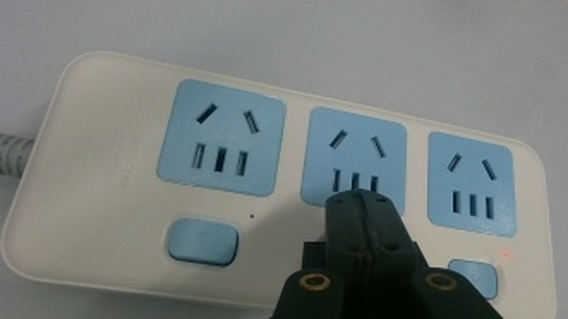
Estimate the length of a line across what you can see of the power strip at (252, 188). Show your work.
True size ≈ 16.4 cm
Endpoints: (30, 161), (548, 225)
Apparent size = sqrt((548 - 30)^2 + (225 - 161)^2) = 522 px
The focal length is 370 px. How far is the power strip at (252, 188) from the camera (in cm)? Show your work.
Depth = focal length * true size / apparent size = 370 * 16.4 / 522 = 11.6 cm
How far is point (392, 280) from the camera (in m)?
0.07
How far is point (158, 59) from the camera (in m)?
0.15
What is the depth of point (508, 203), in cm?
13.0
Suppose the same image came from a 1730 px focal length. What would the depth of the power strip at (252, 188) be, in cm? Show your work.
Depth = focal length * true size / apparent size = 1730 * 16.4 / 522 = 54.4 cm
